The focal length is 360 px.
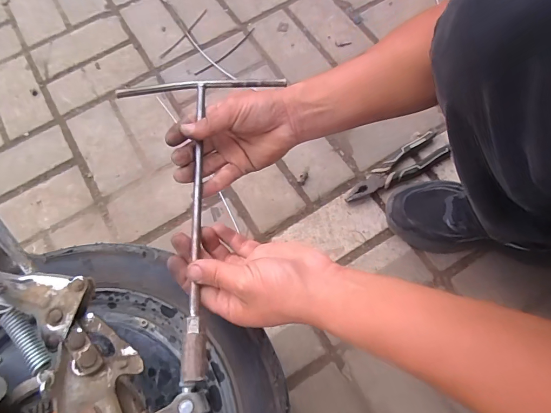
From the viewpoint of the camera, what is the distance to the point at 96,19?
2.448 feet

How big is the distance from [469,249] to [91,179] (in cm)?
63.1

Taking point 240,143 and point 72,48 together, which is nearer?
point 240,143

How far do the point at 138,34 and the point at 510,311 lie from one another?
0.768m

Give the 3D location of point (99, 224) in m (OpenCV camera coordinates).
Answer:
(-0.296, 0.031, 0.603)

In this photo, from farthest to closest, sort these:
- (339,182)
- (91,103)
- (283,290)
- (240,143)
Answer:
(91,103), (339,182), (240,143), (283,290)

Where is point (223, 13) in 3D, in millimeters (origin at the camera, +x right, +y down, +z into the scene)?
(-109, -398, 744)

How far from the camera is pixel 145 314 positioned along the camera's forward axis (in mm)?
368

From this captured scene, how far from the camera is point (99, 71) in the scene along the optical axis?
0.703 meters

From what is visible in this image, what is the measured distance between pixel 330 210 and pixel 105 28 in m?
0.597

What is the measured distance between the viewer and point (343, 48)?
70.8 centimetres

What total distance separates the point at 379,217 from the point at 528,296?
238 millimetres

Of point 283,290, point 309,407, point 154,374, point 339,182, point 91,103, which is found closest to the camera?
point 283,290

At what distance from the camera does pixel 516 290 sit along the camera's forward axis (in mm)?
543

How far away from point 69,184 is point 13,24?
410 millimetres

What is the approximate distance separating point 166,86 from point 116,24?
48.7 cm

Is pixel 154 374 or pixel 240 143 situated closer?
pixel 154 374

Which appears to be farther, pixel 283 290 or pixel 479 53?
pixel 283 290

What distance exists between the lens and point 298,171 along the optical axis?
2.024 feet

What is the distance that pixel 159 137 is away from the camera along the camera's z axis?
65.4 cm

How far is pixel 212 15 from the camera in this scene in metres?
0.745

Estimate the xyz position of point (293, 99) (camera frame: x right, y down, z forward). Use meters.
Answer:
(0.018, -0.109, 0.366)

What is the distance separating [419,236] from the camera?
0.542m
